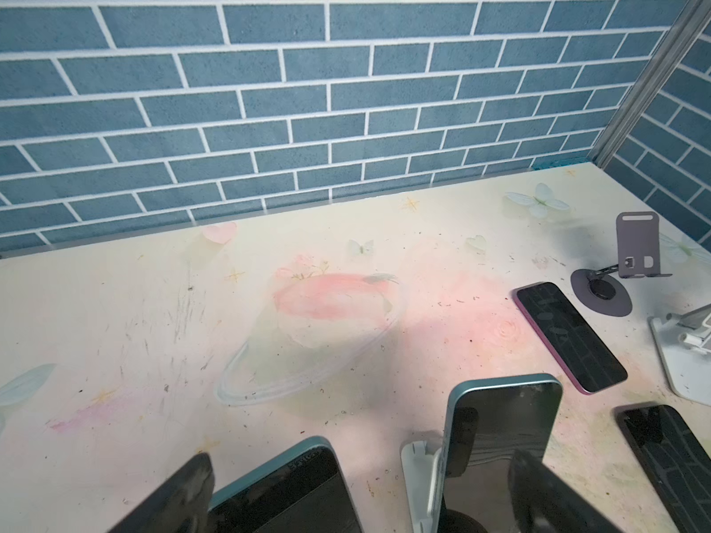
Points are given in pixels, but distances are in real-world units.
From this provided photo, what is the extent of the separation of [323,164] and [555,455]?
50.5 cm

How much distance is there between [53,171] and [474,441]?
597 millimetres

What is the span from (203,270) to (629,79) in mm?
850

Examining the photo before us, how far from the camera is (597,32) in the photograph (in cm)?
52.4

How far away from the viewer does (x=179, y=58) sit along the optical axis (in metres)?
0.389

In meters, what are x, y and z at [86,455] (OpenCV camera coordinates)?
(-0.272, 0.179, 0.291)

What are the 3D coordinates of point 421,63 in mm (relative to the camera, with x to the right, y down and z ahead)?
(99, -283, 473)

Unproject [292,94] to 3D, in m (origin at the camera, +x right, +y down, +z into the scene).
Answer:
(-0.091, -0.229, 0.451)

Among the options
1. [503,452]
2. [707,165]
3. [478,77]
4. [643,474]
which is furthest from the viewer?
[707,165]

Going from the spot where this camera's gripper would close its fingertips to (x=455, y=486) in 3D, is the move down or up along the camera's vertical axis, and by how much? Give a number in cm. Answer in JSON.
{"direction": "down", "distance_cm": 8.2}

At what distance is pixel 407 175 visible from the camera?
0.610 metres

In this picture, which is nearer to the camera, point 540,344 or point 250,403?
point 250,403

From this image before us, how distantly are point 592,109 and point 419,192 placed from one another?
398 mm

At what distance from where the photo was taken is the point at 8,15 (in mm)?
329

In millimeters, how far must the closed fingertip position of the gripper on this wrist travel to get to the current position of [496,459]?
149

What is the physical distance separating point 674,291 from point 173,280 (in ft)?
2.494

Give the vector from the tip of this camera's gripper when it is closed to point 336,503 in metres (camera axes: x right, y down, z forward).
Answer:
(-0.011, 0.063, 0.065)

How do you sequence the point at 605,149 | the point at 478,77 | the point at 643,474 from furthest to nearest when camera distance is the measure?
the point at 605,149, the point at 478,77, the point at 643,474

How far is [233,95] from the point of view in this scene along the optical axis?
43.2cm

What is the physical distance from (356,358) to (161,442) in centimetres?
22.2

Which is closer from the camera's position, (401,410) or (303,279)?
(401,410)

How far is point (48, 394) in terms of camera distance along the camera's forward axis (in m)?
0.329

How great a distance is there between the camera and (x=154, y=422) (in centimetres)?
31.3

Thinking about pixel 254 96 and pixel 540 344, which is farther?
pixel 254 96

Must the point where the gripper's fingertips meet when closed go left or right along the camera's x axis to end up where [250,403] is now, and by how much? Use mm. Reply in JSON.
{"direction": "left", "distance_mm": 118}

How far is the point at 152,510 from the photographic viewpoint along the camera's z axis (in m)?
0.066

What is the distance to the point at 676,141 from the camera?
59.4cm
